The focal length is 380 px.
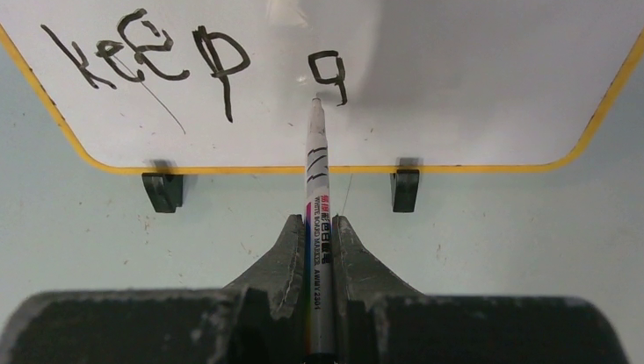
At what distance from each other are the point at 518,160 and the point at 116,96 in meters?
0.21

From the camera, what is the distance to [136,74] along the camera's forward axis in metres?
0.18

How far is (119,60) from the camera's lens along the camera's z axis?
0.18m

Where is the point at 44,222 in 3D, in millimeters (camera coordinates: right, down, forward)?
(-194, 28, 262)

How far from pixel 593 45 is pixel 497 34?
4.1 cm

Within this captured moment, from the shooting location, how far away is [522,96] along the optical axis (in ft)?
0.57

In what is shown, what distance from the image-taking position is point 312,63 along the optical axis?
0.558 feet

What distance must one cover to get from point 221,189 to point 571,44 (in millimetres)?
206

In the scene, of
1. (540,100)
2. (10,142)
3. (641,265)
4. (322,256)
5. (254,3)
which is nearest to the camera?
(322,256)

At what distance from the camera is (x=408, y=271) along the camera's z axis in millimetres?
243

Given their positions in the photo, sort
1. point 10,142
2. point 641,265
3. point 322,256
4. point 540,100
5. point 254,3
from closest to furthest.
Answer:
1. point 322,256
2. point 254,3
3. point 540,100
4. point 641,265
5. point 10,142

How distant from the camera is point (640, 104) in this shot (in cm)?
23.7

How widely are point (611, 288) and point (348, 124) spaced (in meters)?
0.20

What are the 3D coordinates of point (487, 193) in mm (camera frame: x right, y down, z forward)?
(106, 7, 241)

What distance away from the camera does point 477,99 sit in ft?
0.58

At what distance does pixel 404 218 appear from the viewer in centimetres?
24.3

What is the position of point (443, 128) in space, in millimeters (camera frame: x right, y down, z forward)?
(62, -27, 191)

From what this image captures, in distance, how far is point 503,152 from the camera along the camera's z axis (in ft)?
0.66

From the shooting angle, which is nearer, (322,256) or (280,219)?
(322,256)

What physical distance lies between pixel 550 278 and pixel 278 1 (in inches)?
8.92

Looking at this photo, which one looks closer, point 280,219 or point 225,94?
point 225,94

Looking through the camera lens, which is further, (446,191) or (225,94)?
(446,191)

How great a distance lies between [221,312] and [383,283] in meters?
0.05
